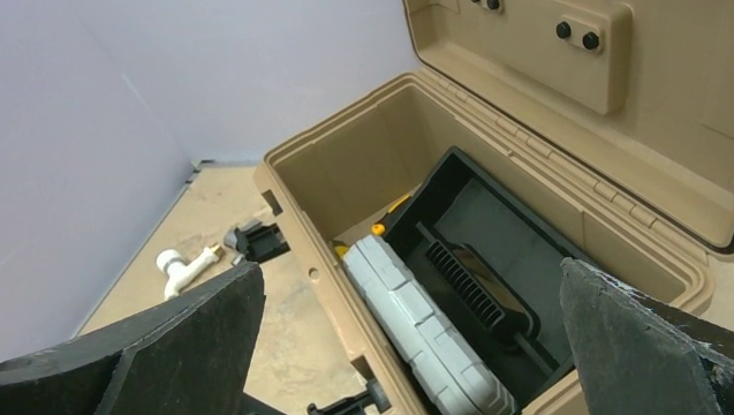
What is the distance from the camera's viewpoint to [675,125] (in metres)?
0.34

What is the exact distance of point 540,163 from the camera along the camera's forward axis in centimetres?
45.0

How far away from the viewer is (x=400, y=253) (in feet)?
2.00

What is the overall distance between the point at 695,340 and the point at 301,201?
1.960 feet

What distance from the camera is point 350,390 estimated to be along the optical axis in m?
0.56

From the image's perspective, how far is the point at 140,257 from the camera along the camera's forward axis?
2.861 feet

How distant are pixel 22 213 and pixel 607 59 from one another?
0.83 m

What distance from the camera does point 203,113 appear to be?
0.93m

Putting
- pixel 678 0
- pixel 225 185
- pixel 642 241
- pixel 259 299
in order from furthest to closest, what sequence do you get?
1. pixel 225 185
2. pixel 642 241
3. pixel 678 0
4. pixel 259 299

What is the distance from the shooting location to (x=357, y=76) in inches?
29.31

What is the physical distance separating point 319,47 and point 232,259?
33.5cm

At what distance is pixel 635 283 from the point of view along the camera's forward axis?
1.272 feet

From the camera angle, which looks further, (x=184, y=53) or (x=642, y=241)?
(x=184, y=53)

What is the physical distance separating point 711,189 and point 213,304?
360mm

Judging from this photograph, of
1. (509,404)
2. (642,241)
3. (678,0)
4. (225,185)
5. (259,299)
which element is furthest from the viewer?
(225,185)

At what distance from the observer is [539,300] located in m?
0.48

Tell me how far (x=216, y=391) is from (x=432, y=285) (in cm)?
45.4

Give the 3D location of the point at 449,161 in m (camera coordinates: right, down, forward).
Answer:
(0.097, -0.053, 0.575)

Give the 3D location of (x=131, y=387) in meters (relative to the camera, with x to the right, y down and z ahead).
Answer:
(-0.038, 0.029, 0.083)

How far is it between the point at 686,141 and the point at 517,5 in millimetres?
178

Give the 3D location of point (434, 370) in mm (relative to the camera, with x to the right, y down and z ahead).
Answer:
(52, 125, 379)

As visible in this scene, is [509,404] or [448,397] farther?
[509,404]

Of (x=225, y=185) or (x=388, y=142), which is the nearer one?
(x=388, y=142)
